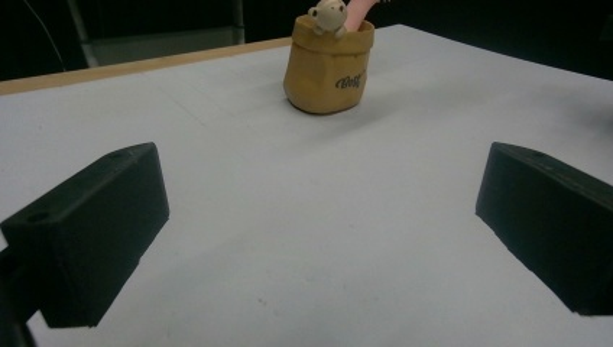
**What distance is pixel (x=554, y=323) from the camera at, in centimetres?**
Looks like 15.3 cm.

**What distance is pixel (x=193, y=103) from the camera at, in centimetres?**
Looks like 31.2 cm.

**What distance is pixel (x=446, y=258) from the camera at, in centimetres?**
Looks like 18.1 cm.

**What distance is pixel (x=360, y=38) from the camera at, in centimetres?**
Looks like 27.9 cm.

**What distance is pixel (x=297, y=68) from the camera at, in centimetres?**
Looks like 29.6 cm.

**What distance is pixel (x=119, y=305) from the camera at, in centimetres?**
Looks like 14.3 cm.

